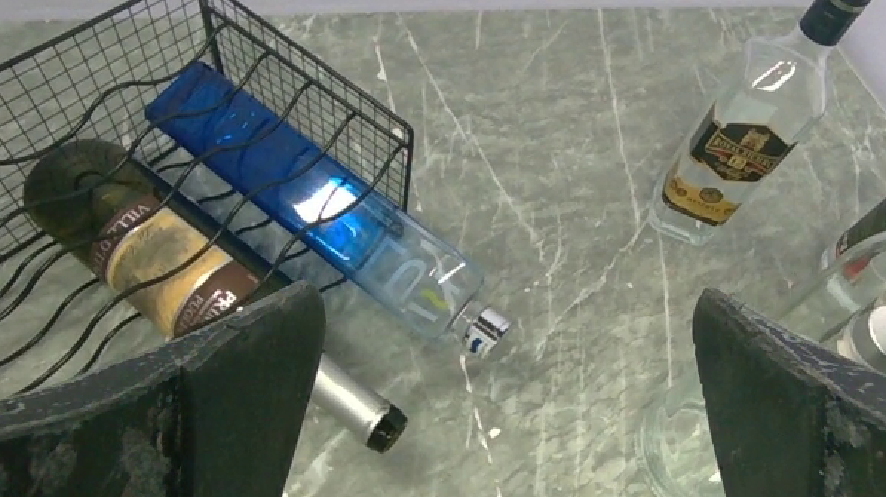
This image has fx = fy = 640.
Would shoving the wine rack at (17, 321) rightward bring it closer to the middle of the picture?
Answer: Yes.
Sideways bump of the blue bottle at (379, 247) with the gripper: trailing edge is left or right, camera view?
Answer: Right.
